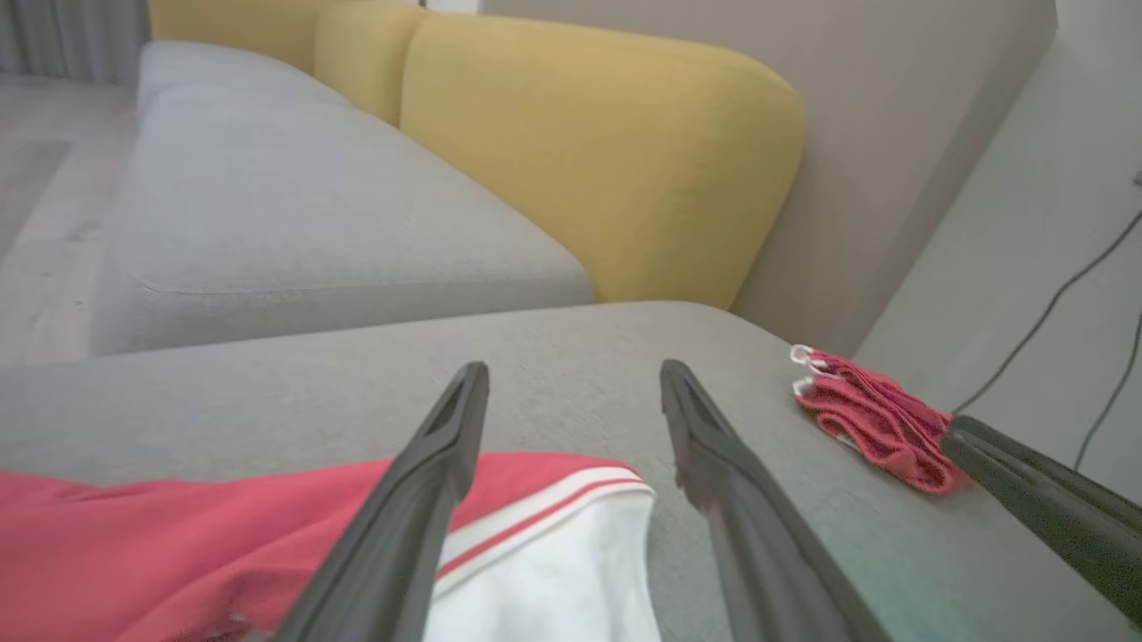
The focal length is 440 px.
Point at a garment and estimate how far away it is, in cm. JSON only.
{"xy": [874, 417], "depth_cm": 33.0}
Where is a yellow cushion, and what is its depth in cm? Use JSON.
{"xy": [628, 132], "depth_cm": 66.7}
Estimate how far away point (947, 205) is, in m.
0.649
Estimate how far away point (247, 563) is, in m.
0.130
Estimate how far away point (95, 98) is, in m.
1.907
